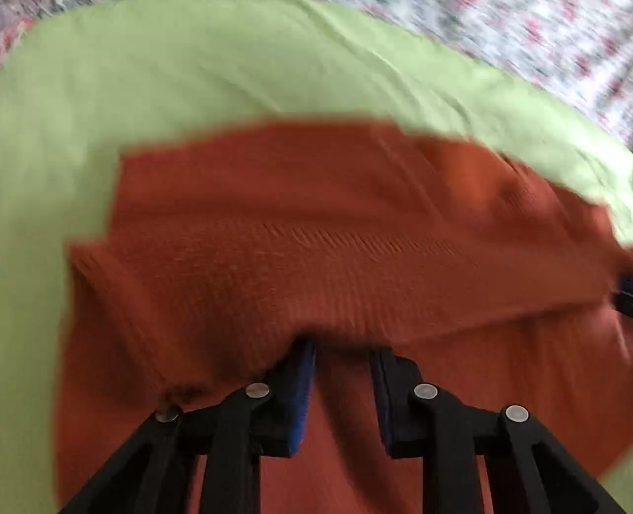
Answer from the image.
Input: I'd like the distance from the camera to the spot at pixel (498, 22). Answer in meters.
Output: 0.271 m
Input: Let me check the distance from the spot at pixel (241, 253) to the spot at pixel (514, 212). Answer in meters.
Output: 0.199 m
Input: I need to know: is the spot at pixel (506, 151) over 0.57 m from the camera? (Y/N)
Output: N
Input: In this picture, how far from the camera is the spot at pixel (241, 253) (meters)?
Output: 0.118 m
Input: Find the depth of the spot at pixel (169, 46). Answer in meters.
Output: 0.199 m
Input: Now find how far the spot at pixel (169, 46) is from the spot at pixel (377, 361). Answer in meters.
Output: 0.288 m
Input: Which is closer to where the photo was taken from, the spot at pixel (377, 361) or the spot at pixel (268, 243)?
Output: the spot at pixel (377, 361)
